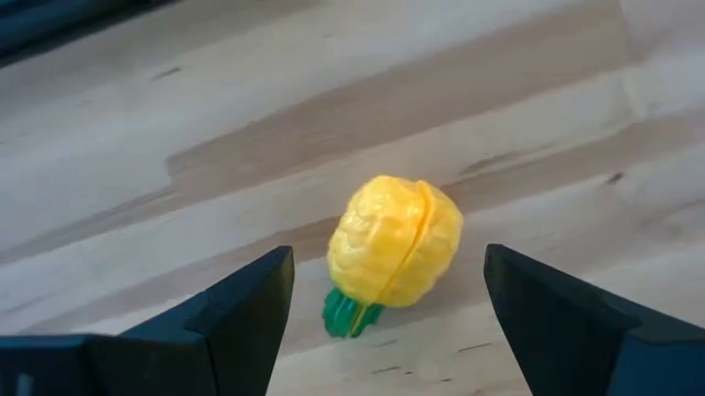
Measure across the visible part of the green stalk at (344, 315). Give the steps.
Physical size: about 2.1 cm
Edge pixels: (323, 308), (369, 325)
Size in the image = sqrt((369 - 323)^2 + (325 - 308)^2) = 49 px
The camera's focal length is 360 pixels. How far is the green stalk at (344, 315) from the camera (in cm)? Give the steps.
Depth = focal length * physical size / size in the image = 360 * 2.1 / 49 = 15.4 cm
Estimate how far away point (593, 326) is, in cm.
6.3
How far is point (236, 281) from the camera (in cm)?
8.0
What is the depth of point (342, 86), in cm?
17.2
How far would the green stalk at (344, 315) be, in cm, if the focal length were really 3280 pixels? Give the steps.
Depth = focal length * physical size / size in the image = 3280 * 2.1 / 49 = 140.6 cm
